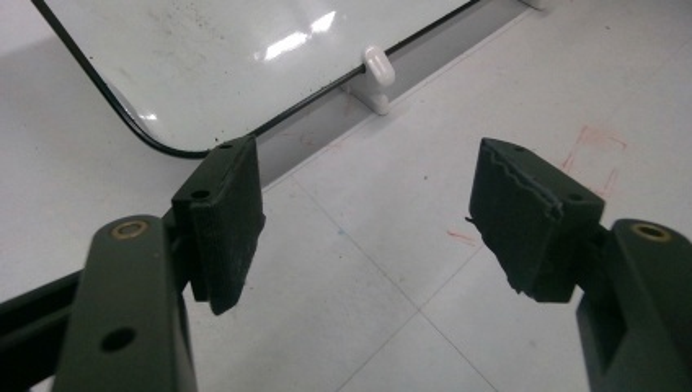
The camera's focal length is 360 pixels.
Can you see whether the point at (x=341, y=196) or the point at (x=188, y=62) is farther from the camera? the point at (x=341, y=196)
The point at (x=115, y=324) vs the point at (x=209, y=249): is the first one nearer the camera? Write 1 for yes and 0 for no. 1
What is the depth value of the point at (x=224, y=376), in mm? approximately 136 mm
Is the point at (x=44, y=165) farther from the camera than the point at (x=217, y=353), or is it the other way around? the point at (x=44, y=165)
